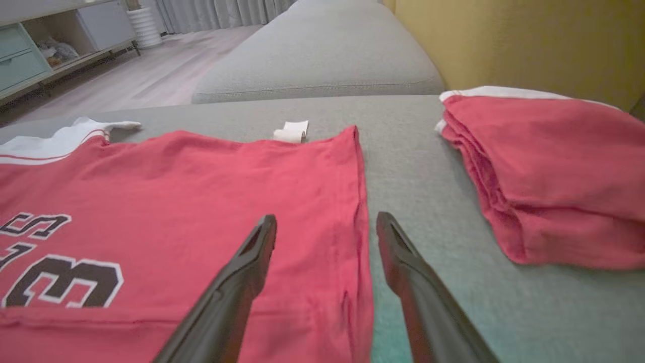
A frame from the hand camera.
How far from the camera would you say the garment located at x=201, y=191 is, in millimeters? 192
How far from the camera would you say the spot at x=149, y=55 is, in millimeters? 2402
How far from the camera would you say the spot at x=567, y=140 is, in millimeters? 160
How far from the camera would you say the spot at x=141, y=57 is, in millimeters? 2367
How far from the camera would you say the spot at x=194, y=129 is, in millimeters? 277
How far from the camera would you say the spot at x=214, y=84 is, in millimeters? 518
